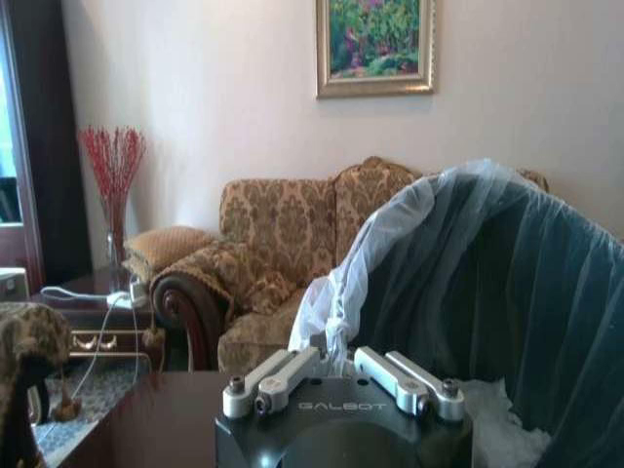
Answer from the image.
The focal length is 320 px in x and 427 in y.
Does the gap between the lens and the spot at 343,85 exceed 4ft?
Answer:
yes
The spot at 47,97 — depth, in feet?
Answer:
6.9ft
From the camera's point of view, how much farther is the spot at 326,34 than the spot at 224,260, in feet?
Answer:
1.7ft
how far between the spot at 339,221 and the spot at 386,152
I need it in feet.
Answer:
1.8ft
